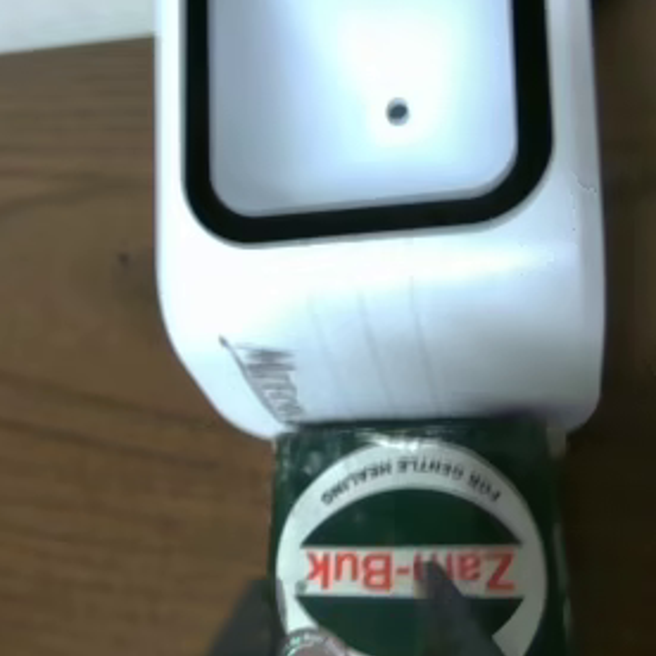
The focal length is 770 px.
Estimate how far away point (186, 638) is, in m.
0.192
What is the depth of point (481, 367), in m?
0.152
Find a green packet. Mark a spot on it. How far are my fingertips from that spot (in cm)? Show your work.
Where the fingertips would meet: at (328, 641), depth: about 9.5 cm
Green packet: at (402, 495), depth: about 15.4 cm
Forward = object depth - fingertip depth = 15.4 - 9.5 = 5.9 cm
Right of the fingertips: about 1.5 cm
Down from the fingertips: about -0.7 cm
Total distance = sqrt(forward^2 + right^2 + down^2) = sqrt(5.9^2 + 1.5^2 + (-0.7)^2) = 6.1 cm
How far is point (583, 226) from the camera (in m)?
0.134
